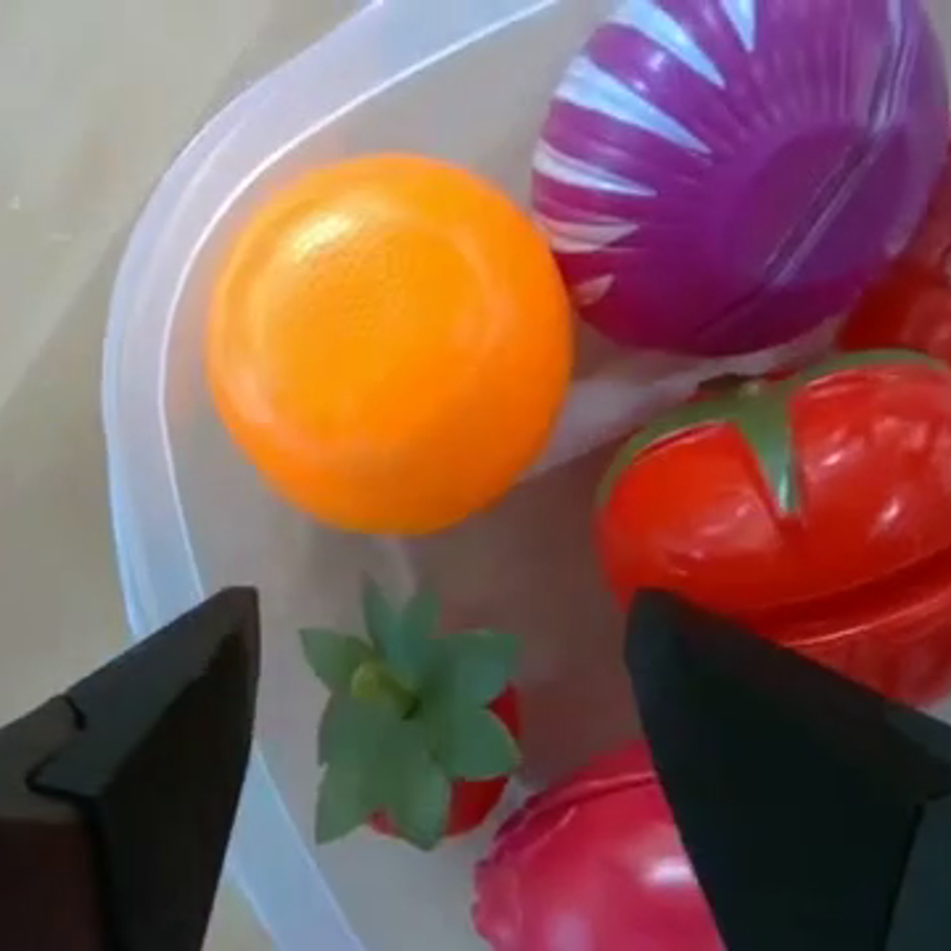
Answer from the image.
If someone named the wrong side of the purple white-striped ball at [743, 143] for the orange ball at [392, 313] from the camera's view, which side would a correction say: right or left?
Left.
If the orange ball at [392, 313] and the purple white-striped ball at [743, 143] swapped places, would the orange ball at [392, 313] end up farther left in the picture?
No.
Reading the image from its top edge downward, does the orange ball at [392, 313] come after the round tupperware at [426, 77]?
Yes.
Cutting a taut straight cable from the camera to each object, which object, the purple white-striped ball at [743, 143] or the round tupperware, gets the longer cable?
The round tupperware.
